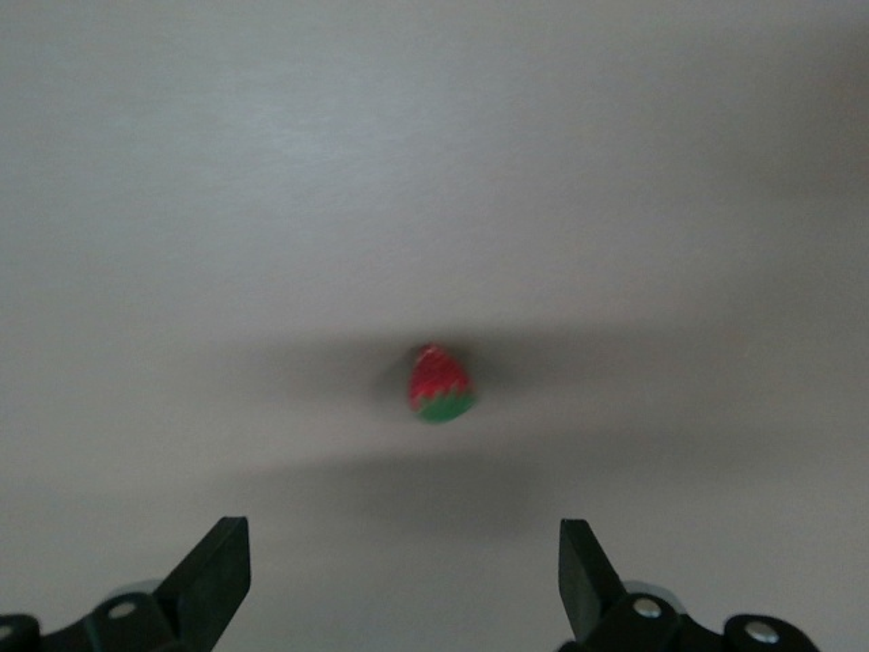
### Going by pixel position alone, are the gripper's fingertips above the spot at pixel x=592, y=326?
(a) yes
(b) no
b

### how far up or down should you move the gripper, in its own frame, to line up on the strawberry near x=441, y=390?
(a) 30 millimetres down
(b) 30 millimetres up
b

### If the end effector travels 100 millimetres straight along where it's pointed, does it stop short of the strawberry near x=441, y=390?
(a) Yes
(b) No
b

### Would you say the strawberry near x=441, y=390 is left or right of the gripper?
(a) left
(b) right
b

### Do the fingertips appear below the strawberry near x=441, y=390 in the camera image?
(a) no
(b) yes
b

